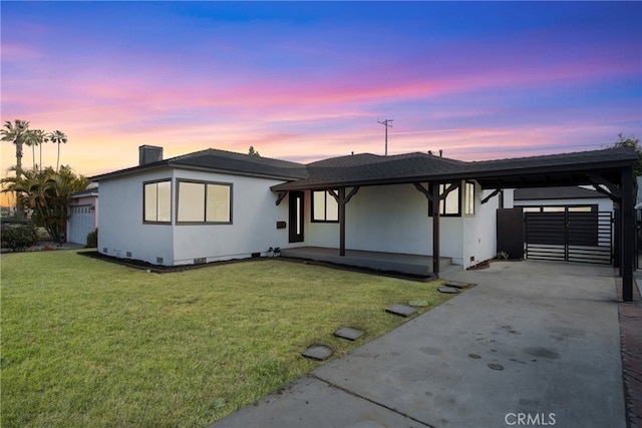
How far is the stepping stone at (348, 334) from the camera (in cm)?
422.3
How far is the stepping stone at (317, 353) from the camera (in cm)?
363.1
